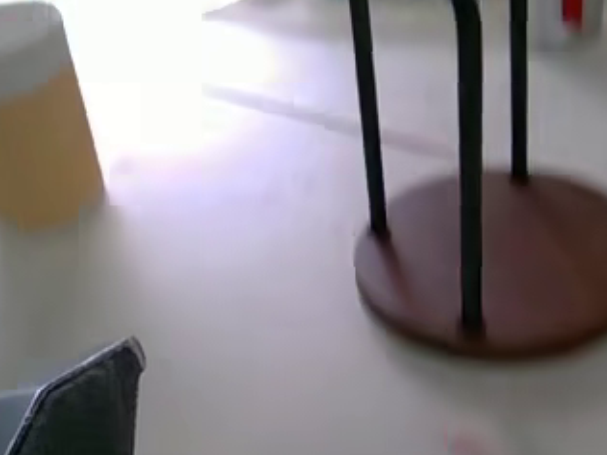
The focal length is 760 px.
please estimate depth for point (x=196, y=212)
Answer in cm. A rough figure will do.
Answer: Looks like 32 cm.
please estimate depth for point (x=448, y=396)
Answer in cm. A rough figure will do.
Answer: Looks like 22 cm.
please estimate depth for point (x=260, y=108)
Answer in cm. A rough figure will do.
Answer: Looks like 40 cm.
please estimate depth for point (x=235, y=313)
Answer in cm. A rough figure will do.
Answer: Looks like 26 cm.
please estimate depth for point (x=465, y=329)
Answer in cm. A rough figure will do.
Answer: Looks like 24 cm.
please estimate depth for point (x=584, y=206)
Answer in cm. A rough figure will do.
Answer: Looks like 29 cm.
